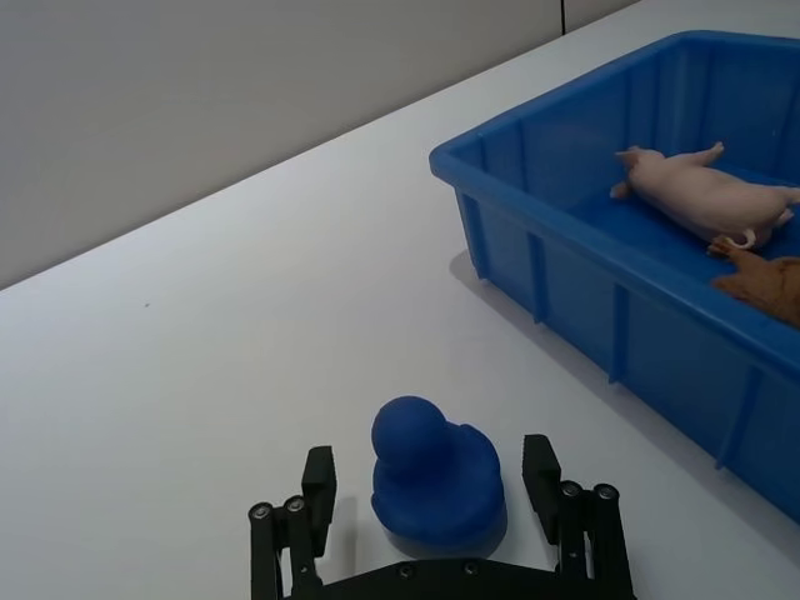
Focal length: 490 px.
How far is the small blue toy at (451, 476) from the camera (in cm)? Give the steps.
Real size ≈ 4.0 cm
Edges: (373, 476), (500, 476)
Size in pixels = 500 − 373 = 127 px
Depth = focal length × real size ÷ size in pixels = 490 × 4.0 ÷ 127 = 15.4 cm
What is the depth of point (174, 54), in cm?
38.9
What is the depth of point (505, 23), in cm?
51.5
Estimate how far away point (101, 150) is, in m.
0.395
